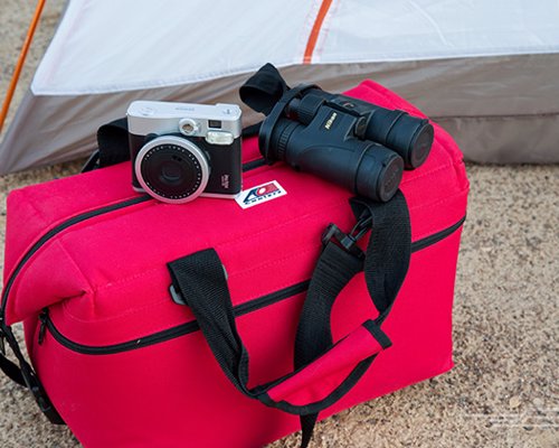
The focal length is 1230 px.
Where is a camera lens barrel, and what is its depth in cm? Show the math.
Position in the image: (171, 169)
Endpoints: (135, 157), (207, 182)
Apparent size = sqrt((207 - 135)**2 + (182 - 157)**2) = 76 px
Real size ~ 6.9 cm
Depth = focal length * real size / apparent size = 1230 * 6.9 / 76 = 111.7 cm
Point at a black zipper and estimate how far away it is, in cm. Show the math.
Position in the image: (193, 324)
Endpoints: (39, 344), (462, 223)
Apparent size = sqrt((462 - 39)**2 + (344 - 223)**2) = 440 px
Real size ~ 40.3 cm
Depth = focal length * real size / apparent size = 1230 * 40.3 / 440 = 112.7 cm
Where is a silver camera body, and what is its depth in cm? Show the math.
Position in the image: (185, 149)
Endpoints: (129, 138), (240, 161)
Apparent size = sqrt((240 - 129)**2 + (161 - 138)**2) = 113 px
Real size ~ 10.4 cm
Depth = focal length * real size / apparent size = 1230 * 10.4 / 113 = 113.2 cm
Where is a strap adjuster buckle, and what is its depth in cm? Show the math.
Position in the image: (342, 240)
Endpoints: (324, 231), (363, 253)
Apparent size = sqrt((363 - 324)**2 + (253 - 231)**2) = 45 px
Real size ~ 4.2 cm
Depth = focal length * real size / apparent size = 1230 * 4.2 / 45 = 114.8 cm
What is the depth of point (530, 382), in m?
1.371
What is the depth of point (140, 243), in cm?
110.7
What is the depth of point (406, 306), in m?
1.256
